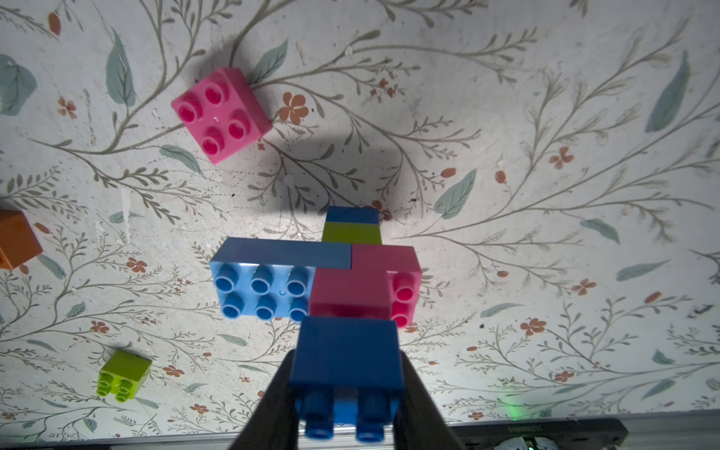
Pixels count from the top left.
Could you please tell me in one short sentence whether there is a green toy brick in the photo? Yes, there is a green toy brick in the photo.
For the log: distance between pixel [196, 328] and the blue brick at [346, 358]? The direct distance between pixel [196, 328] and the blue brick at [346, 358] works out to 200mm.
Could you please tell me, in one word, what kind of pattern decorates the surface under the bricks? Floral
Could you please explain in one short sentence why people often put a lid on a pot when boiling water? A lid traps heat, so the water boils faster.
For this image, is pixel [196, 328] less than 100mm away from the camera? (Y/N) N
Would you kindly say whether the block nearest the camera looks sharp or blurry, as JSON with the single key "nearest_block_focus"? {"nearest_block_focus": "blurry"}
